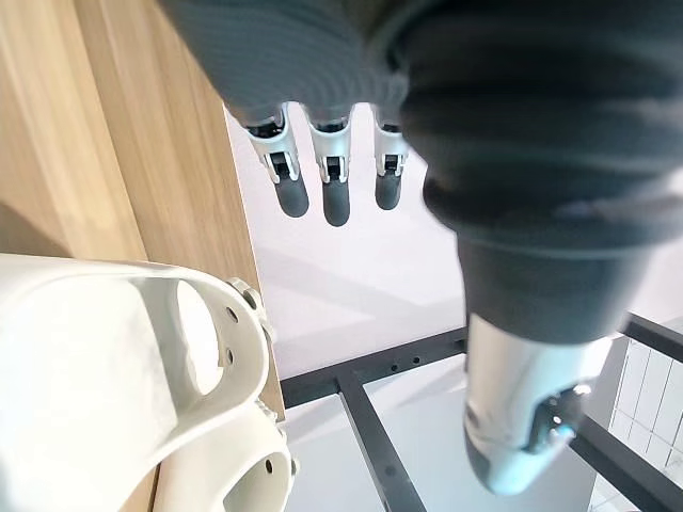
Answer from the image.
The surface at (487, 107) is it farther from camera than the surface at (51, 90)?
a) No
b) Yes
a
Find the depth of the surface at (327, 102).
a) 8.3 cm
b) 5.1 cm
a
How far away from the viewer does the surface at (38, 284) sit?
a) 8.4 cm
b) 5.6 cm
a
